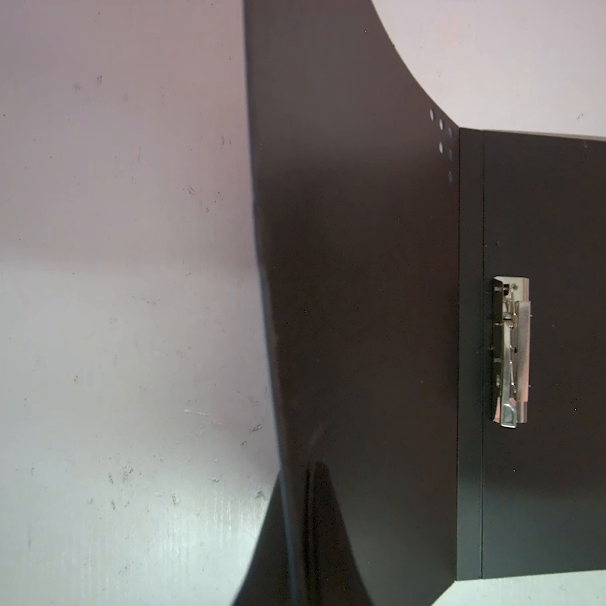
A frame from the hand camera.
The metal clip — how wide is it in reality in inches?
1.0 inches

